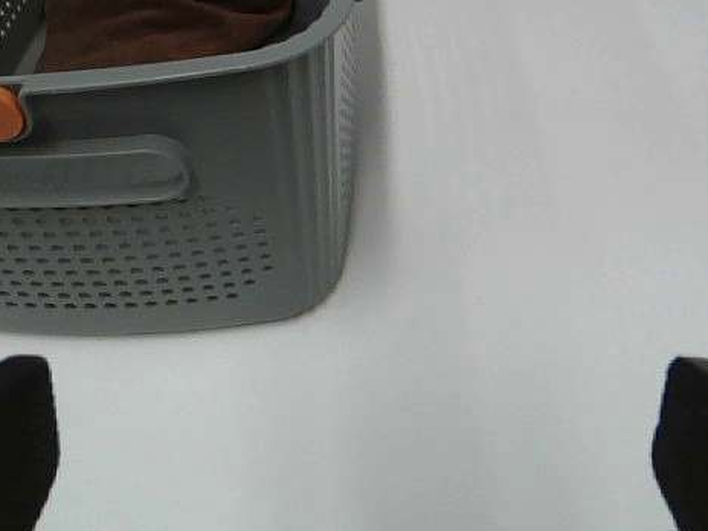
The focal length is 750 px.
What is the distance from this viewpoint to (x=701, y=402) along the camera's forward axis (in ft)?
0.360

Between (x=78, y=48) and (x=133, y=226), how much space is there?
241mm

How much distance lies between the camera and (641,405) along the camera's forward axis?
37.0 cm

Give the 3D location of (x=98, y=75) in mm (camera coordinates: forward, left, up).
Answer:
(251, 86, 64)

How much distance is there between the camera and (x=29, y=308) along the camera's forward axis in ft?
1.246

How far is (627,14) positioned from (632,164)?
15.5cm

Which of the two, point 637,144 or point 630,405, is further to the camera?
point 637,144

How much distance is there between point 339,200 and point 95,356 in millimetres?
155

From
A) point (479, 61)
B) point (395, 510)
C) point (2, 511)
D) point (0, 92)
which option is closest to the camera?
point (2, 511)

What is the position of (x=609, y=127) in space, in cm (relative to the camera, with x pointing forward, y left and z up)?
(47.9, -16.4, 8.9)

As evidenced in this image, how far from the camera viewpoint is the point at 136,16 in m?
0.497

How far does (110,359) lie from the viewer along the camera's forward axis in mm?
398

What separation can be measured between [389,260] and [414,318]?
0.040m

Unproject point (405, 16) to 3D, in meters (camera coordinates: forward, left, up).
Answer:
(0.558, -0.039, 0.189)

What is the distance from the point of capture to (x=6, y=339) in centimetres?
40.7

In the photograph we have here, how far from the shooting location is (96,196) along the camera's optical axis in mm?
300

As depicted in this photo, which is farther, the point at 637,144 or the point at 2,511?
the point at 637,144

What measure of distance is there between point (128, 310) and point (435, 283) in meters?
0.162

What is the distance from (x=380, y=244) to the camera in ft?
1.423

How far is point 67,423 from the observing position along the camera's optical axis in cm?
37.2

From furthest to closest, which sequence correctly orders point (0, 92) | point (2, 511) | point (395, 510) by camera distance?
point (395, 510) > point (0, 92) > point (2, 511)

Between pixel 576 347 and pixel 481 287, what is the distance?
58 mm
